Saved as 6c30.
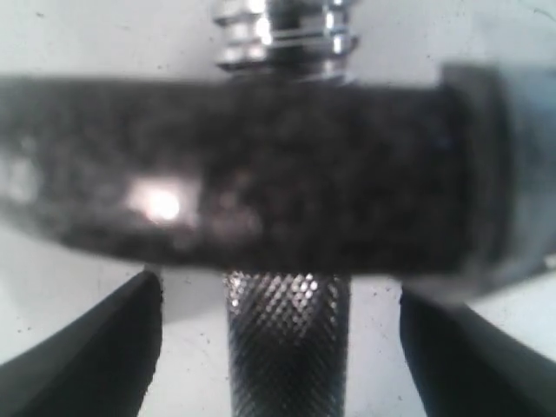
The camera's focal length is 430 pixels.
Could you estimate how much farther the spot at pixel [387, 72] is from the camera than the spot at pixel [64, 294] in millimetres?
25 millimeters
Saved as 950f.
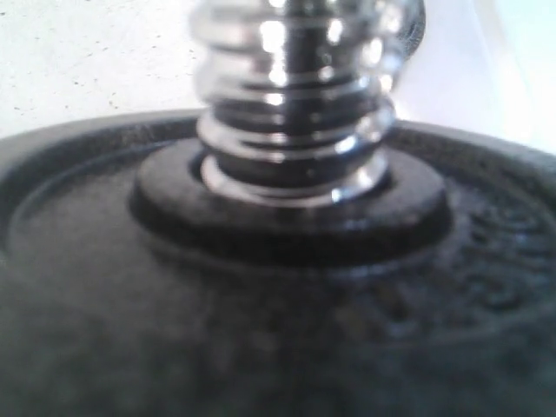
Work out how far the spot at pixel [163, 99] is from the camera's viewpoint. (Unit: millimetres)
232 millimeters
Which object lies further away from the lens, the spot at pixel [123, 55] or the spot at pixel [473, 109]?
the spot at pixel [473, 109]
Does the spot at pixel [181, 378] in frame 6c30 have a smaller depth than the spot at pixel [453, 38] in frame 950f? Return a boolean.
true
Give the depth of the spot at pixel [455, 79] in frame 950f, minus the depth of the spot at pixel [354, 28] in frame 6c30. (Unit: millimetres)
204 millimeters
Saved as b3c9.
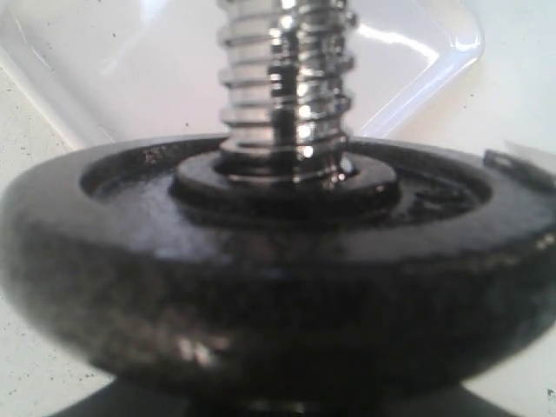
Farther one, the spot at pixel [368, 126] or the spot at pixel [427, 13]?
the spot at pixel [427, 13]
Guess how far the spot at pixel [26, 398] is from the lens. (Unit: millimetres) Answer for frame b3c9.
188 millimeters
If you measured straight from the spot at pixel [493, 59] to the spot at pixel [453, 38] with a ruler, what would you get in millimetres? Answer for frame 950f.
45 millimeters
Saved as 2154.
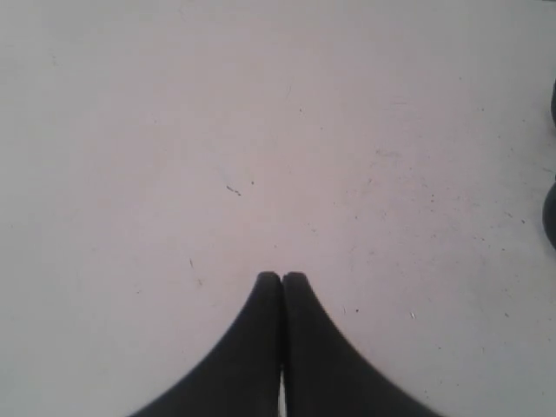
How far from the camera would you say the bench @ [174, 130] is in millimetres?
357 millimeters
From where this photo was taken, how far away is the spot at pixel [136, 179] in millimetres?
312 millimeters
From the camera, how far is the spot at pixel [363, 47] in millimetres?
501 millimeters
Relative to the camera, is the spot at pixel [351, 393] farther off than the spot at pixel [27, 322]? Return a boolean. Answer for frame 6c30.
true
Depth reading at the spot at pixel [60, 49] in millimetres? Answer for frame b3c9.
235 millimeters
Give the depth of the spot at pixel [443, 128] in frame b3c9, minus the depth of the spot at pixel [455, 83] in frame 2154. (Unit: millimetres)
-186 millimeters
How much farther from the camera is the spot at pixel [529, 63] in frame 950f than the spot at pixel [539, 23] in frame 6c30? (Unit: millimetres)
236 millimeters
